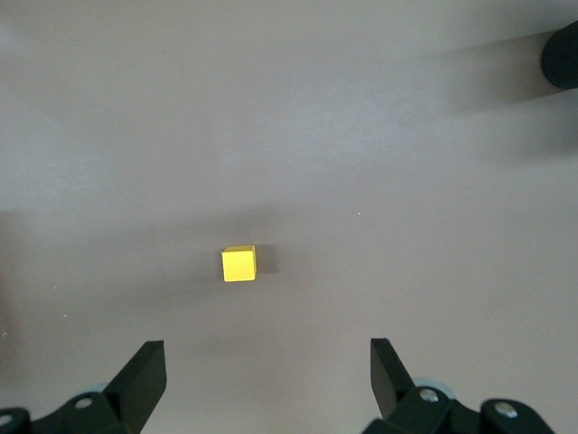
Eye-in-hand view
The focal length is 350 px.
How far do the arm's fingertips sit from the yellow block? Reply in plain English.
roughly 40.7cm
